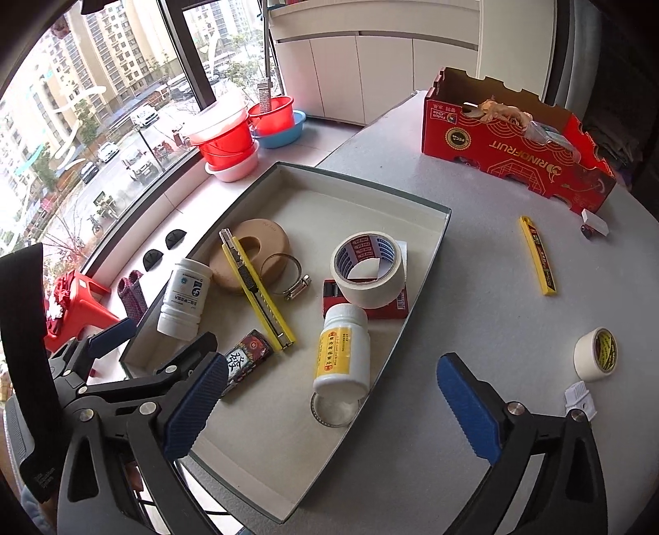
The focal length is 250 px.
how far away is pixel (525, 231) from the camera in this shot
Roughly is fine.
Around 224mm.
What's the z-distance of pixel (246, 139) from the camera? Roughly is fine.
It's roughly 1110mm from the lens.
Can you tell how far pixel (495, 93) is from the camera? Roughly is fine.
Approximately 310mm.
Which of pixel (233, 436) and pixel (333, 240) is at the greater distance from the camera?
Pixel (333, 240) is the farther one.
Using depth, how far is pixel (246, 139) from pixel (389, 99)? Roughly is fine.
Looks like 753mm.
